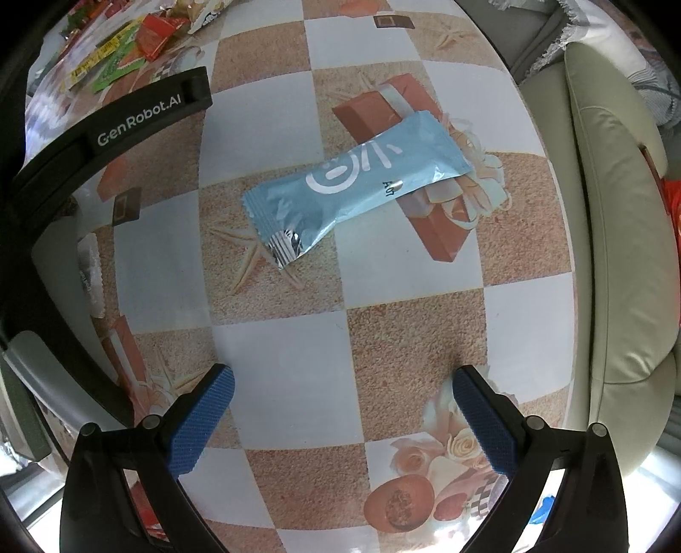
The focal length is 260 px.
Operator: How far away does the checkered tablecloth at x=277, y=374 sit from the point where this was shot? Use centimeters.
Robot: I'd estimate 12.0 cm.
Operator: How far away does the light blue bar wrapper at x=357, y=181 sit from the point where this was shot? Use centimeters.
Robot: I'd estimate 10.9 cm.
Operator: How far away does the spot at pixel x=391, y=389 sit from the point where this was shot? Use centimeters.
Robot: I'd estimate 12.0 cm.
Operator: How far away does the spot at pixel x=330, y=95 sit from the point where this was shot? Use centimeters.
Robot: I'd estimate 11.6 cm.
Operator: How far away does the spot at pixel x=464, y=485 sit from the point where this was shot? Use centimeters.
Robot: I'd estimate 12.1 cm.
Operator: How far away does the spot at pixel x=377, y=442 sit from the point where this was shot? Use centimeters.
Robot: I'd estimate 12.1 cm.
